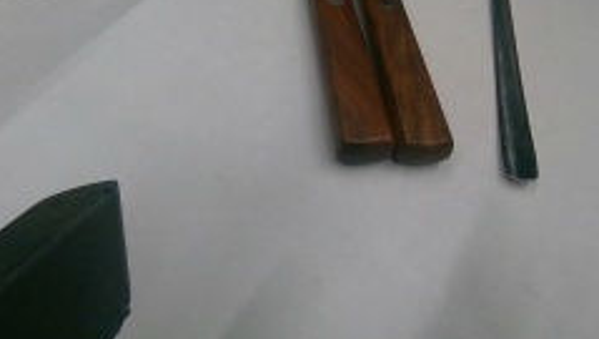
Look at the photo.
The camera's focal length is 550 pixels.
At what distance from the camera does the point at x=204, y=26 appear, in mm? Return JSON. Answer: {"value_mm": 186}
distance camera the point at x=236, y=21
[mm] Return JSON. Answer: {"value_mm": 188}
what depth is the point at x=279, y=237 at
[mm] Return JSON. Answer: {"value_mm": 142}
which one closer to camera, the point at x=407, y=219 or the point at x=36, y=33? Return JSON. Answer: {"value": "point at x=407, y=219"}
